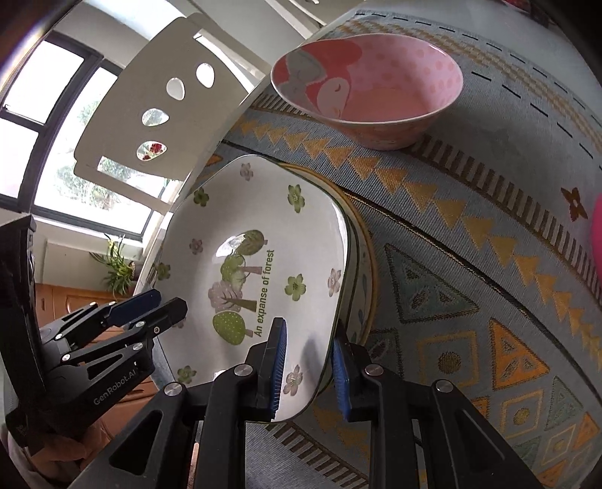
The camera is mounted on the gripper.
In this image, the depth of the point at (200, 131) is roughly 34.2 centimeters.
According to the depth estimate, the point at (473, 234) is 13.8 centimeters from the camera.
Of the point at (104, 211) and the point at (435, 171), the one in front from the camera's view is the point at (435, 171).
